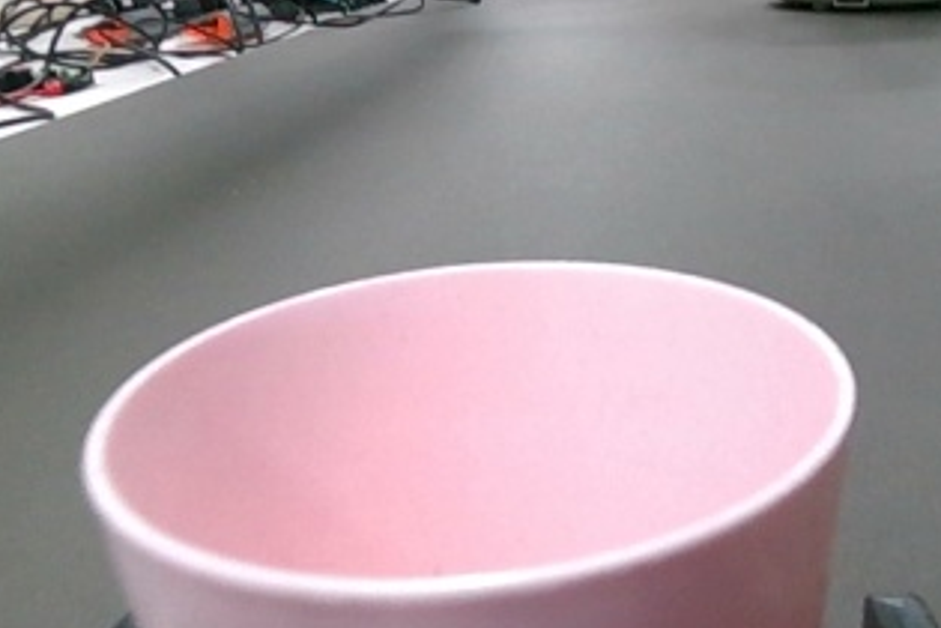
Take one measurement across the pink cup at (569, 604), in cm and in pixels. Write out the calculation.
Real span ≈ 6.2 cm
Edge pixels: (132, 604), (820, 604)
Span in pixels = 820 - 132 = 688 px
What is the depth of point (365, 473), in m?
0.15
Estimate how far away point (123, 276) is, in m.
0.43
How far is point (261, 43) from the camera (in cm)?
113.6
